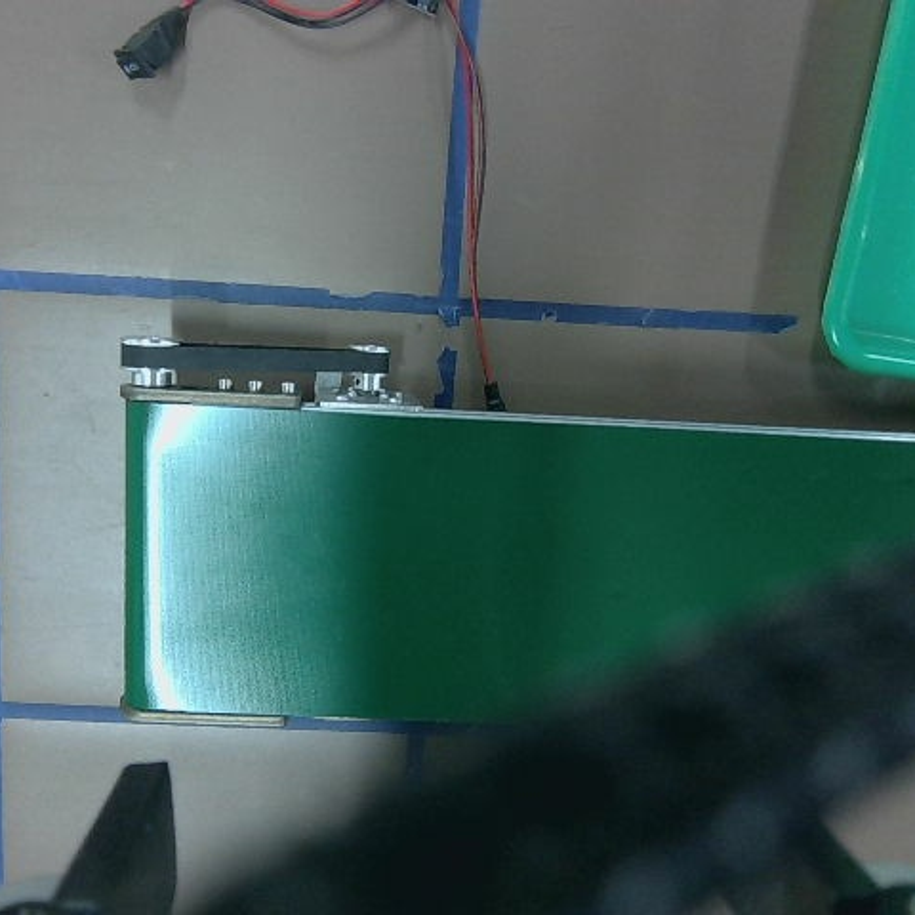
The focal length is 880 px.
What do the fingertips have to move, sideways, up/down and forward/back, to reach the green tray at <896, 319>? Answer: right 272 mm; up 100 mm; forward 321 mm
